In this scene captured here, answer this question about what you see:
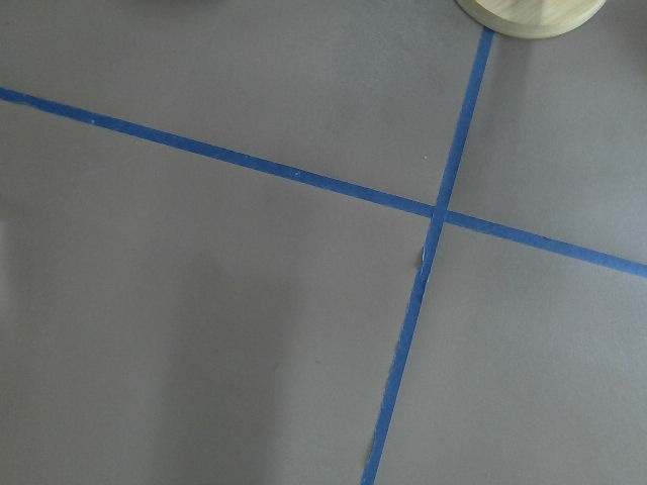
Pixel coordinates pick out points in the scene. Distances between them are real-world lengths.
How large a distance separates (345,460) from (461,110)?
291 mm

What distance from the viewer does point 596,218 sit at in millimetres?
373

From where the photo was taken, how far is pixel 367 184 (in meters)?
0.37

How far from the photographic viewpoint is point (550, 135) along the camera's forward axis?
377mm

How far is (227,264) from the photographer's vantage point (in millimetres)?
370

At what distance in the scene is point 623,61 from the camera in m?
0.38

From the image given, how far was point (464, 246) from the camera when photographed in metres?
0.37

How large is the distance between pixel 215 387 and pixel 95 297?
118mm

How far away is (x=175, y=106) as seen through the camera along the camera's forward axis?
1.235 feet

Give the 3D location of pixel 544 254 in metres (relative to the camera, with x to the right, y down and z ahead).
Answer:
(0.174, 0.010, 0.371)

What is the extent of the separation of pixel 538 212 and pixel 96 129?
0.36 m

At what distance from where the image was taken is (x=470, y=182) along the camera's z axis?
37.4cm

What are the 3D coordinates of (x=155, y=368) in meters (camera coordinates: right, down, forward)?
(-0.132, 0.100, 0.365)

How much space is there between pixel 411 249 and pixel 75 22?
12.97 inches

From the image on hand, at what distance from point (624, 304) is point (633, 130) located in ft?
0.46

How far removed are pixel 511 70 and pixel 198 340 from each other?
33.1 cm

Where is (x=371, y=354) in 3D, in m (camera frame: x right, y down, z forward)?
(0.037, 0.089, 0.366)

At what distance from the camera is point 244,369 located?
365 mm
